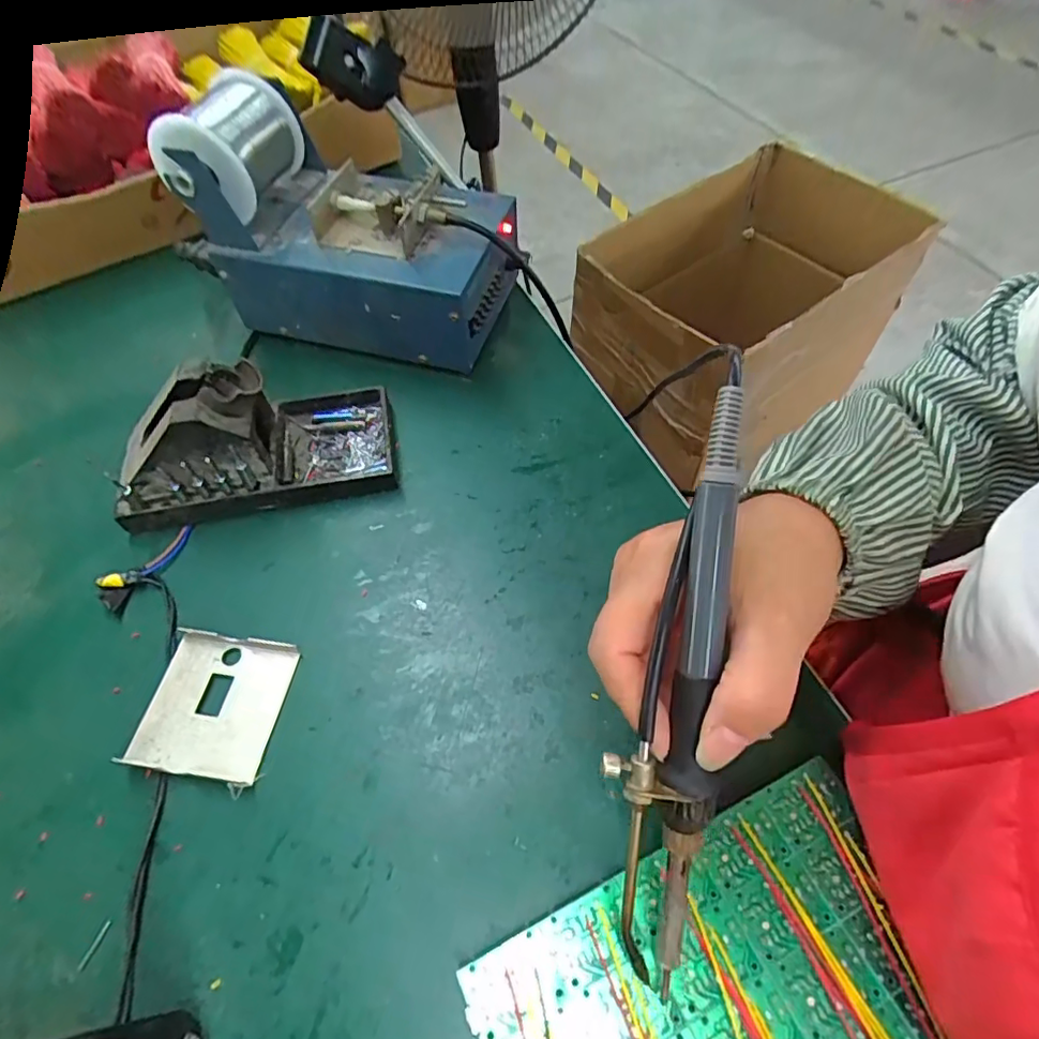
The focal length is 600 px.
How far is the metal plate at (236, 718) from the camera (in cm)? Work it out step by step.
Opposite edges: (234, 637), (182, 776)
Actual span ~ 7.4 cm
Span in pixels = sqrt((234 - 182)**2 + (776 - 637)**2) = 148 px
Depth = focal length * actual span / span in pixels = 600 * 7.4 / 148 = 30.0 cm
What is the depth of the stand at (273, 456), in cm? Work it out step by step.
Opposite edges: (122, 460), (392, 414)
Actual span ~ 16.4 cm
Span in pixels = sqrt((392 - 122)**2 + (460 - 414)**2) = 274 px
Depth = focal length * actual span / span in pixels = 600 * 16.4 / 274 = 35.9 cm
